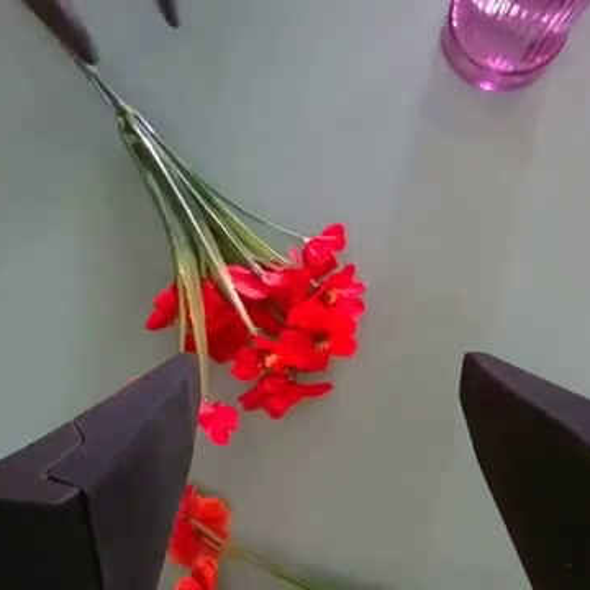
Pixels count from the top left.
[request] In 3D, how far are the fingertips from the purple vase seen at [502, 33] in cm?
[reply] That's about 22.4cm.
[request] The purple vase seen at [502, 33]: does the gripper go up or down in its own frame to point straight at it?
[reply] Go up.
